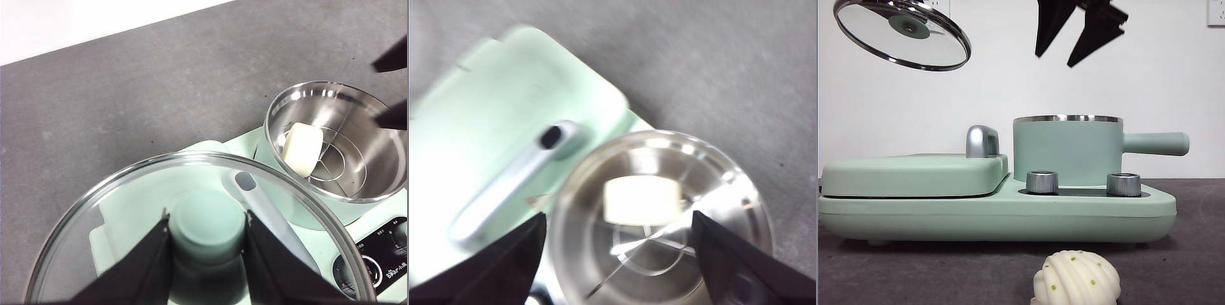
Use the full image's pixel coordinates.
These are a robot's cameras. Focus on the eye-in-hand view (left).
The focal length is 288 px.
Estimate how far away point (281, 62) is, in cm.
58.6
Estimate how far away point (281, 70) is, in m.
0.572
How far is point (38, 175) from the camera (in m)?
0.418
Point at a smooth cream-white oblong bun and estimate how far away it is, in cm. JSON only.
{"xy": [303, 148], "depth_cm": 32.7}
